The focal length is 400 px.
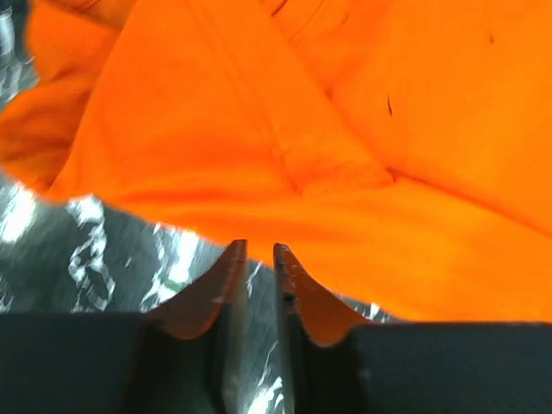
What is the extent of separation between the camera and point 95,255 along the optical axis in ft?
0.761

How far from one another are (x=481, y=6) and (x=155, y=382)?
285mm

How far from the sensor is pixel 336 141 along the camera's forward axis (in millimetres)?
236

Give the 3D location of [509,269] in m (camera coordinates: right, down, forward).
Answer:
(0.187, 0.050, 0.320)

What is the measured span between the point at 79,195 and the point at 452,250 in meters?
0.253

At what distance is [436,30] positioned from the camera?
0.788 feet

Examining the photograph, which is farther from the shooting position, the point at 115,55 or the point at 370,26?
the point at 370,26

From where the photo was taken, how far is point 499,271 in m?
0.317

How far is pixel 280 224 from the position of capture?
9.66 inches

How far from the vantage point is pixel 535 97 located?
0.275 meters

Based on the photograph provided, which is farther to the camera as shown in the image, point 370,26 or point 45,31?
point 370,26

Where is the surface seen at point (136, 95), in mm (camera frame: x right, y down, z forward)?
(-71, -56, 198)

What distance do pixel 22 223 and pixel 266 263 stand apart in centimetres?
14.5

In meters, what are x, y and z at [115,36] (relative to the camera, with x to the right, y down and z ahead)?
(-0.080, -0.085, 0.193)

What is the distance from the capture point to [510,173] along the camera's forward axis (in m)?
0.291

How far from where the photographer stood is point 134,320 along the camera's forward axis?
0.034 m

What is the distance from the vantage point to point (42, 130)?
7.41 inches

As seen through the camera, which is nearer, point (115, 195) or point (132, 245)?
point (115, 195)

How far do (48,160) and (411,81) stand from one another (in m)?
0.211

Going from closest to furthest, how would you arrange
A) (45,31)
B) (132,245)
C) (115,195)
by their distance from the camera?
(45,31) → (115,195) → (132,245)

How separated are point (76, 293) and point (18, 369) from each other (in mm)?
233

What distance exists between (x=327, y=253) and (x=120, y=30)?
0.178 meters

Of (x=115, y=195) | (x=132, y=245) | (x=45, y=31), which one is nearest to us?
(x=45, y=31)
